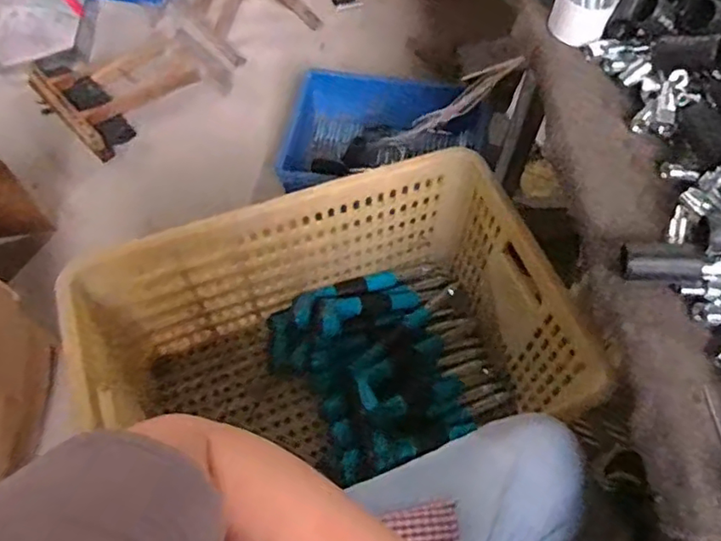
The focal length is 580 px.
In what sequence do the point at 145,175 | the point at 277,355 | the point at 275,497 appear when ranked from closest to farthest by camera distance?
the point at 275,497 < the point at 277,355 < the point at 145,175

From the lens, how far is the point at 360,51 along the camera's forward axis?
1460mm

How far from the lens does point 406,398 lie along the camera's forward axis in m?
0.978

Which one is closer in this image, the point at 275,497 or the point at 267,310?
the point at 275,497

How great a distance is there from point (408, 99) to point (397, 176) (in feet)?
1.458

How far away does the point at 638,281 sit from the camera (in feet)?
1.662

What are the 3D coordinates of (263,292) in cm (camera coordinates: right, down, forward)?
(-16.7, 3.8, 101.1)

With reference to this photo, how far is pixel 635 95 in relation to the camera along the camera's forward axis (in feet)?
1.988

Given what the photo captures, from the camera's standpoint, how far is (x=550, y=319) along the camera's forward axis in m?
0.813

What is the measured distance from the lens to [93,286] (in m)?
0.803

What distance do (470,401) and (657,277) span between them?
22.18 inches

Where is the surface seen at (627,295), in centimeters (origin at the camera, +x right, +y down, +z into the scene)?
(23.8, 2.2, 50.6)

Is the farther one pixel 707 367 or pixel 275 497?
pixel 707 367

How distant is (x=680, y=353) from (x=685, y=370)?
0.054ft

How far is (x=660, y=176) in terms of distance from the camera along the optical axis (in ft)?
1.821

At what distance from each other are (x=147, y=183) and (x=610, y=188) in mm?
1075

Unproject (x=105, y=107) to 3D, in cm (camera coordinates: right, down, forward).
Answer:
(-54.7, -34.9, 127.7)

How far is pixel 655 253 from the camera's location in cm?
48.2

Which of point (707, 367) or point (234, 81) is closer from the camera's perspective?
point (707, 367)

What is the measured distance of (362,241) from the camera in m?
0.983

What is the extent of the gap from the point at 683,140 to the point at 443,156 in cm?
39.0

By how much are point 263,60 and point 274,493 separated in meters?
1.275

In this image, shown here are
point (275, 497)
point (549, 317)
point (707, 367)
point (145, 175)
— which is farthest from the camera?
point (145, 175)
